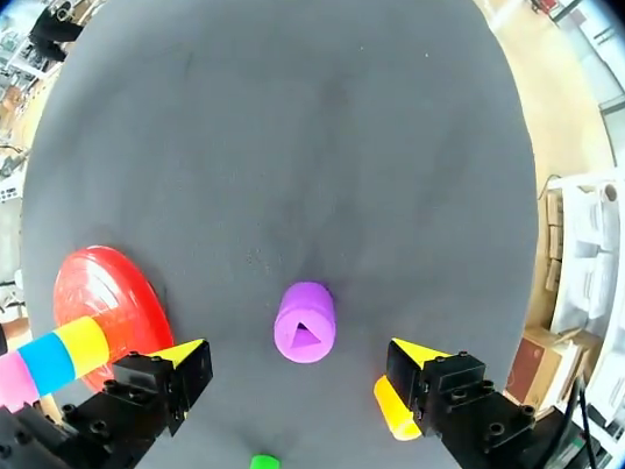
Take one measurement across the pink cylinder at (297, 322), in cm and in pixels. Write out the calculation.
Real size ≈ 3.0 cm
Edges: (275, 322), (334, 322)
Apparent size = 334 − 275 = 59 px
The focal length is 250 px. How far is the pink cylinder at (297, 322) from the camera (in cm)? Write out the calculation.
Distance from the camera = focal length × real size ÷ apparent size = 250 × 3.0 ÷ 59 = 12.7 cm
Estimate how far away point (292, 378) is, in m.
0.17
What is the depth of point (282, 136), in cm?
15.7
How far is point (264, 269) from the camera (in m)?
0.17
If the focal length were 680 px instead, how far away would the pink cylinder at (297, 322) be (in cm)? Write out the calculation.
Distance from the camera = focal length × real size ÷ apparent size = 680 × 3.0 ÷ 59 = 34.6 cm
